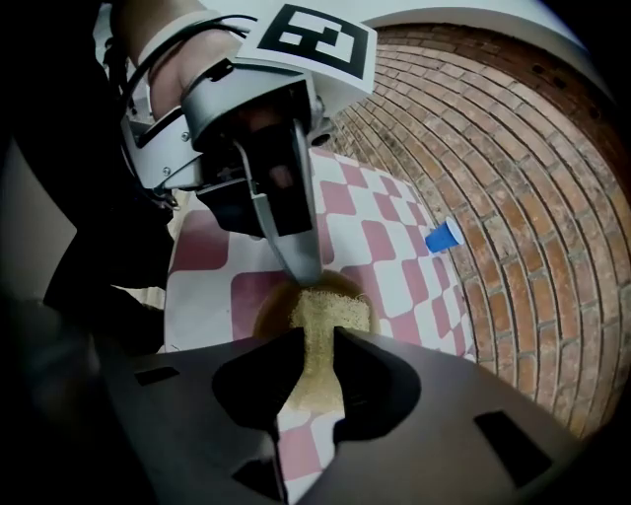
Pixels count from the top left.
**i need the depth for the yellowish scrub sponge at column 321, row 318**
Its depth is about 0.122 metres.

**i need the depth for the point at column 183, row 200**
Its depth is about 0.171 metres.

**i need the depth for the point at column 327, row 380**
Its depth is about 0.094 metres.

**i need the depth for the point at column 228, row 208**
Its depth is about 0.120 metres.

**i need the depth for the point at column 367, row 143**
Its depth is about 0.703 metres.

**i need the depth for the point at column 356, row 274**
Its depth is about 0.222 metres.

